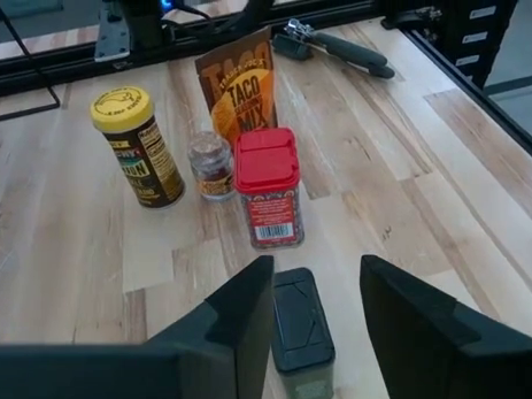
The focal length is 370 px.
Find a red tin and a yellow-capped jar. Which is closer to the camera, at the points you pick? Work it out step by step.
Red tin: at (267, 189), depth: about 26.7 cm
Yellow-capped jar: at (137, 146), depth: about 30.9 cm
Depths: 26.7 < 30.9
Closer to the camera: red tin
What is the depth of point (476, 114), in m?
0.418
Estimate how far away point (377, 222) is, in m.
0.335
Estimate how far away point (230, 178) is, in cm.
35.4
